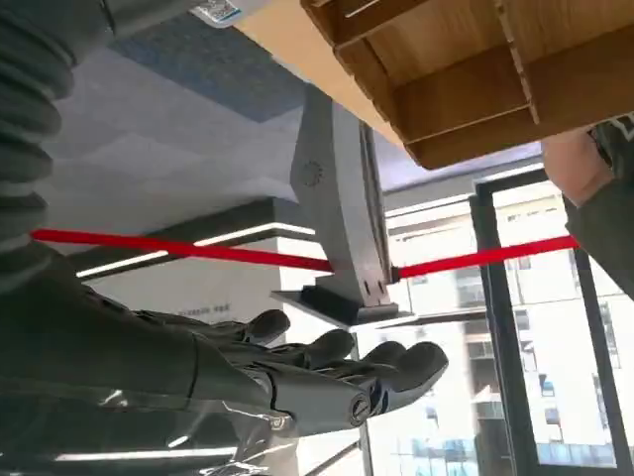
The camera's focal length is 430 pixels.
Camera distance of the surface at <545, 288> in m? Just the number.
3.26
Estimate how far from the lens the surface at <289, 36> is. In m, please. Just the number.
0.39
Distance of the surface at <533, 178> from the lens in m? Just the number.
3.23
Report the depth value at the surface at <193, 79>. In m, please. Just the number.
1.78
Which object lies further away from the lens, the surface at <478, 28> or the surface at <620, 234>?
surface at <620, 234>
